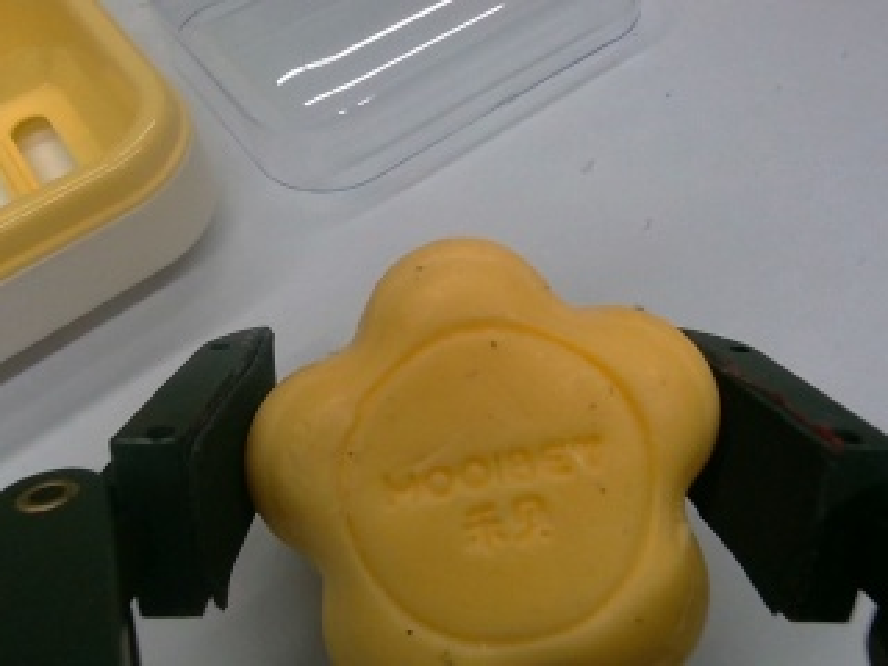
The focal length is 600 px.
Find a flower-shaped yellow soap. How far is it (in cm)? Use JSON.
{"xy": [478, 453], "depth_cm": 6.3}
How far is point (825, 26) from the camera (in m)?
0.18
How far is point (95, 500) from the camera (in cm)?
6.1
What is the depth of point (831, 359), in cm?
12.6
